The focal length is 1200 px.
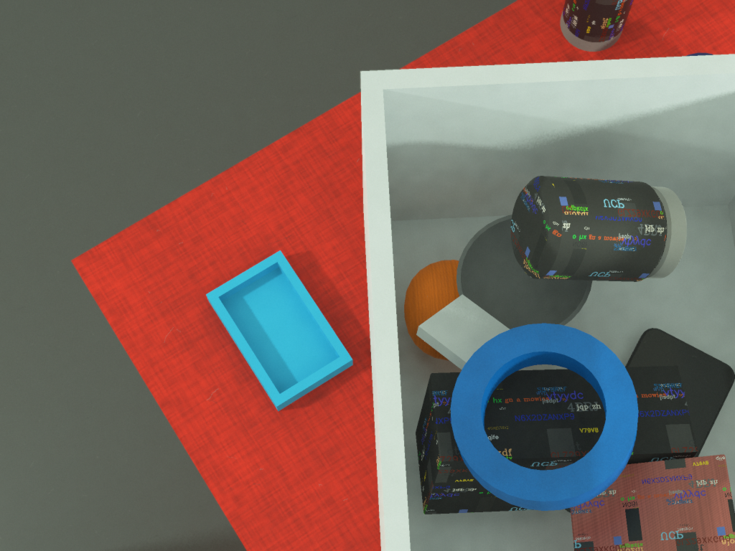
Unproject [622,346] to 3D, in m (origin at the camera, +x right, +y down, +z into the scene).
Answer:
(0.193, 0.053, 0.909)

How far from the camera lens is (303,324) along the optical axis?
3.004 ft

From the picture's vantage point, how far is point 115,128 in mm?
1711

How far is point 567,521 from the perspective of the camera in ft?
2.840

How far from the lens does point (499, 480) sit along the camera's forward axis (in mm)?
722

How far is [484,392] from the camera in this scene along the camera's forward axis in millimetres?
746

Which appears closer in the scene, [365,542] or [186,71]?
[365,542]

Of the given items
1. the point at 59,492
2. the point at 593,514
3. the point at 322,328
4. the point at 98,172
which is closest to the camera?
the point at 593,514

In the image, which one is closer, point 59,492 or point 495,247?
point 495,247

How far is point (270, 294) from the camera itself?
3.031 ft

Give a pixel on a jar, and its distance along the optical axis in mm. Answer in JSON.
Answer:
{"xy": [597, 229], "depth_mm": 758}

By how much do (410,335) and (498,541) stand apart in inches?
6.32

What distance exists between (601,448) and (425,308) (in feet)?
0.600

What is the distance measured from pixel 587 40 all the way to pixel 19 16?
3.507 ft

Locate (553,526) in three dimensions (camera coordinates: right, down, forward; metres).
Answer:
(0.134, 0.181, 0.864)

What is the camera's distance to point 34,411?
5.166 feet

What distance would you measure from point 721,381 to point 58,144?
3.622ft

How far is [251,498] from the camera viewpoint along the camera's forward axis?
2.871ft
